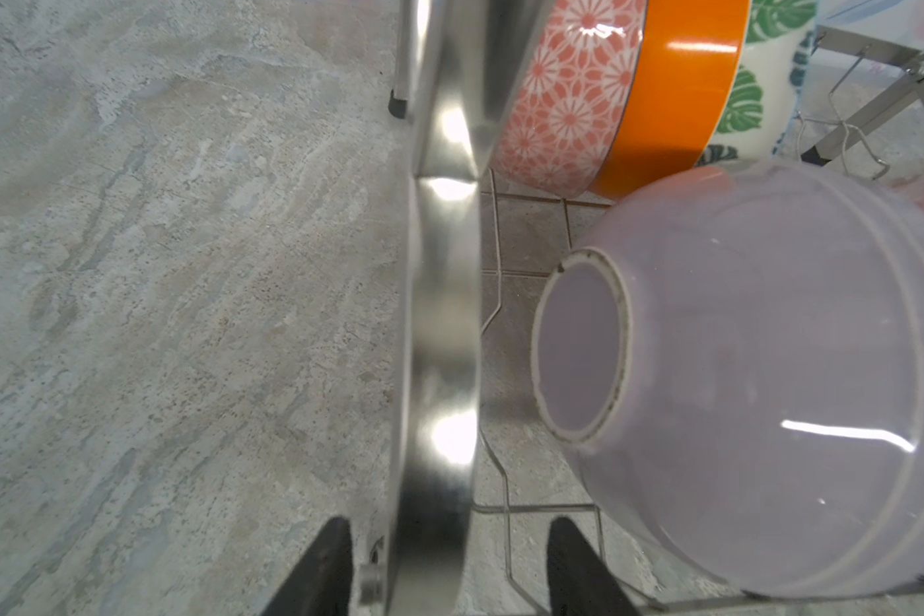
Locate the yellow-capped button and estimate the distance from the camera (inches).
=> Yellow-capped button not visible
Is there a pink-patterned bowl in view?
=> Yes
